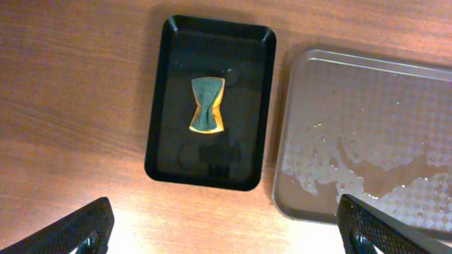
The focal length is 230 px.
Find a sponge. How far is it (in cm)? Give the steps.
Location: (207, 85)
Opposite edges: (206, 133), (207, 77)
Span in pixels = sqrt((207 - 206)^2 + (133 - 77)^2) = 56 px
Physical span ≈ 9.3 cm
Depth = focal length * physical span / span in pixels = 230 * 9.3 / 56 = 38.2 cm
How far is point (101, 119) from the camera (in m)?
0.408
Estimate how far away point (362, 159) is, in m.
0.411
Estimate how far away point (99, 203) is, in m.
0.088
